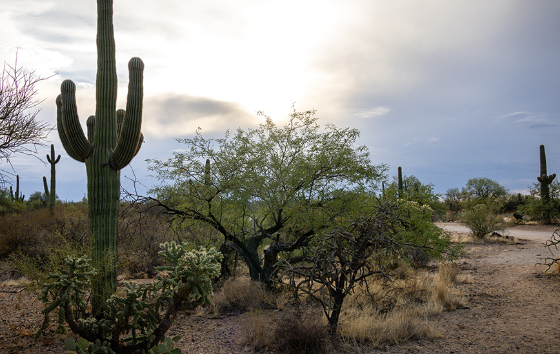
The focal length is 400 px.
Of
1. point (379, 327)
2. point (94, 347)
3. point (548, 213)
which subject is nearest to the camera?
point (94, 347)

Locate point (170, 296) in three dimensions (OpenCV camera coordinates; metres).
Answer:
(-1.12, 1.22, 4.00)

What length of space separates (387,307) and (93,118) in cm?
848

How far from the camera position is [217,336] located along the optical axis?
22.9 feet

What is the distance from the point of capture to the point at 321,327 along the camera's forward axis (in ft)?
20.5

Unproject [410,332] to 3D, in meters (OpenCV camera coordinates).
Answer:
(2.15, 2.57, 6.66)

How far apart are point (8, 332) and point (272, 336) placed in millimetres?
5114

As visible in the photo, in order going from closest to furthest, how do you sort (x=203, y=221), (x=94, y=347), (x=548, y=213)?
(x=94, y=347)
(x=203, y=221)
(x=548, y=213)

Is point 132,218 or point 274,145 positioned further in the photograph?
point 132,218

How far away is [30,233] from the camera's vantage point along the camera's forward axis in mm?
15734

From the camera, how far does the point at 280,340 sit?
612cm

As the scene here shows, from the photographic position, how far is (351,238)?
6476mm

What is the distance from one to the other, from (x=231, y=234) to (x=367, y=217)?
3.82 m

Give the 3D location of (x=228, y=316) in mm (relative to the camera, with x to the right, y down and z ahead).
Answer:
(-1095, 2937, 8283)

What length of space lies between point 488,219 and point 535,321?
599 inches

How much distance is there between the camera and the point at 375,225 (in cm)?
642

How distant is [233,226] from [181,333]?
3.30 meters

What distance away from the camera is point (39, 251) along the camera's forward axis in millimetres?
14255

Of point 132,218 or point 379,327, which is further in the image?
point 132,218

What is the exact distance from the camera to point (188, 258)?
410 centimetres

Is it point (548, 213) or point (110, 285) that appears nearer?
point (110, 285)

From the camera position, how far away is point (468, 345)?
6267 millimetres

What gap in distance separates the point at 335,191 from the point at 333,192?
1.8 inches
